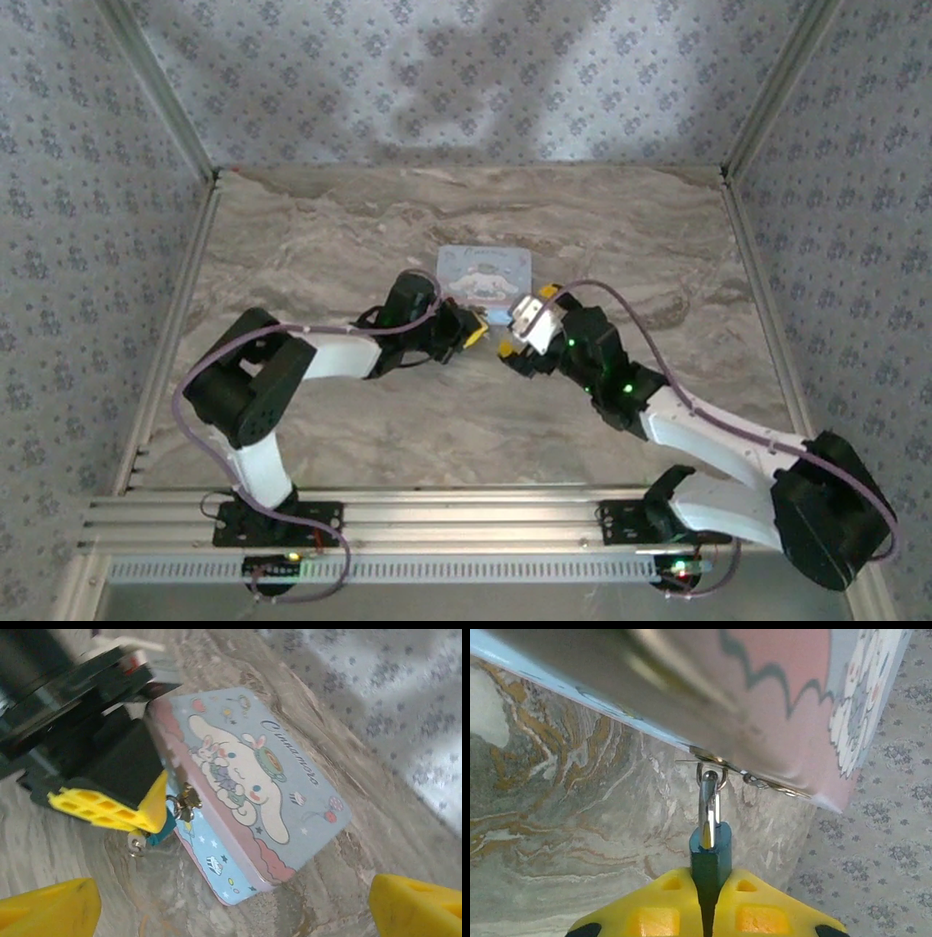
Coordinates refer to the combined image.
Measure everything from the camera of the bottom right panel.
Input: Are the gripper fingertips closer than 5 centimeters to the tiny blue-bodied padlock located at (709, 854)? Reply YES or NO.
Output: YES
